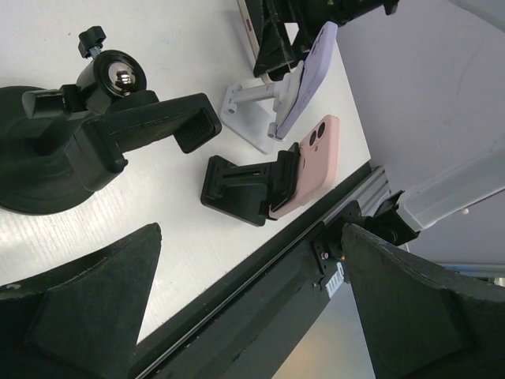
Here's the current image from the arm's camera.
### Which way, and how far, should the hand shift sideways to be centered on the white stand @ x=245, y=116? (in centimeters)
left: 1.3 centimeters

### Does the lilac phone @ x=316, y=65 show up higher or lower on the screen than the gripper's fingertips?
higher

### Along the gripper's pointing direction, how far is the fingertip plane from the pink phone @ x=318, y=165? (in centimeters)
12.1 centimeters

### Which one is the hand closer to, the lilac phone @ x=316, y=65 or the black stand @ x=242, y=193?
the lilac phone

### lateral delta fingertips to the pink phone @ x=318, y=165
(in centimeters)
right: 6.1 centimeters

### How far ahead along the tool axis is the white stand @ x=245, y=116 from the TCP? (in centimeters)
30.0 centimeters

